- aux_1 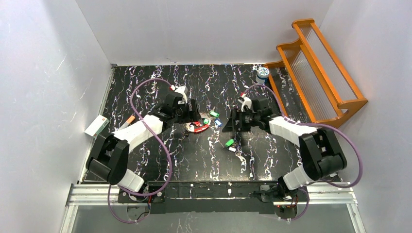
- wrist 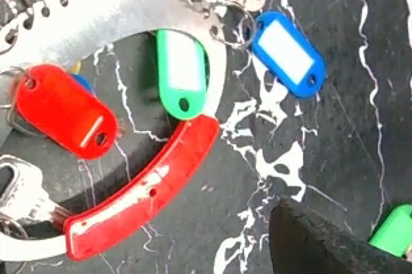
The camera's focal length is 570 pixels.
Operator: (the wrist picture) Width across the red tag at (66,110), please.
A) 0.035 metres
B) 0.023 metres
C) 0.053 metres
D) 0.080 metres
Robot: B)
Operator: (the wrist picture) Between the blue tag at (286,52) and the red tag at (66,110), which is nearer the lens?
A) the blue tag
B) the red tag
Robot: B)
